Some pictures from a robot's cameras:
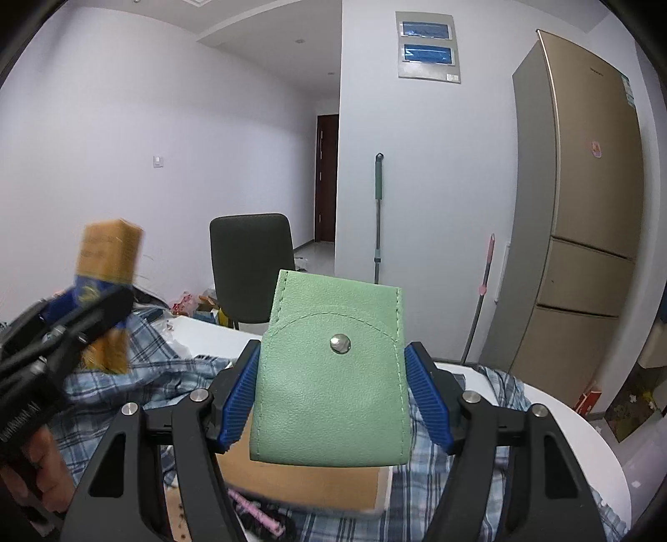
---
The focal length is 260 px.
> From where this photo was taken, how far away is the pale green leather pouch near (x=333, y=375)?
0.106 meters
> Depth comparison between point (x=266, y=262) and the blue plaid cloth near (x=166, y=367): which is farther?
point (x=266, y=262)
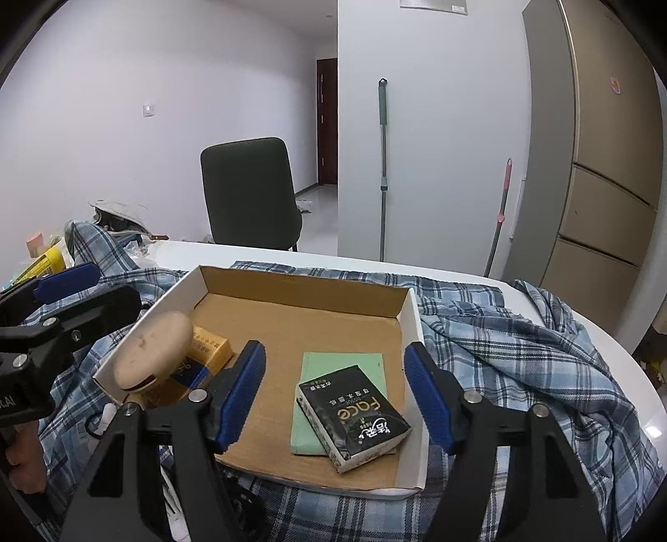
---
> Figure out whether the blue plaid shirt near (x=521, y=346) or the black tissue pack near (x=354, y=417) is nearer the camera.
the black tissue pack
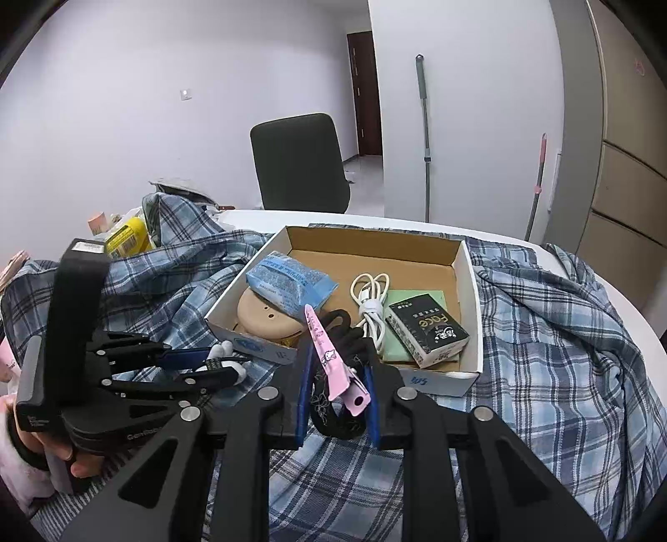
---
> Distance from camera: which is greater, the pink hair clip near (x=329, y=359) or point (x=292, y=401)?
the pink hair clip near (x=329, y=359)
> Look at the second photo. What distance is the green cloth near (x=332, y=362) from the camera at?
0.209 meters
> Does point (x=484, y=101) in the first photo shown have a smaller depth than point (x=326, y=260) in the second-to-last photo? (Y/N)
N
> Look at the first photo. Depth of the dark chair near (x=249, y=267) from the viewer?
1.075 meters
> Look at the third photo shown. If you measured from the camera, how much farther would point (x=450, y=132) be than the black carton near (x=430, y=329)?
0.807 meters
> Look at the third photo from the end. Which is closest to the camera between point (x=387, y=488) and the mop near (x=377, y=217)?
point (x=387, y=488)
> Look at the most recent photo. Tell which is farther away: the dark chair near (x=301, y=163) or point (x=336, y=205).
point (x=336, y=205)
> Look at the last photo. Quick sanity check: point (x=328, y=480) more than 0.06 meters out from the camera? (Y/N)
Y
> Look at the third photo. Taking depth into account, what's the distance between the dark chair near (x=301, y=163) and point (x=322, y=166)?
0.094 meters
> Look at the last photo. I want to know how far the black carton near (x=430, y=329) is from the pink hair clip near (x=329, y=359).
0.125 meters
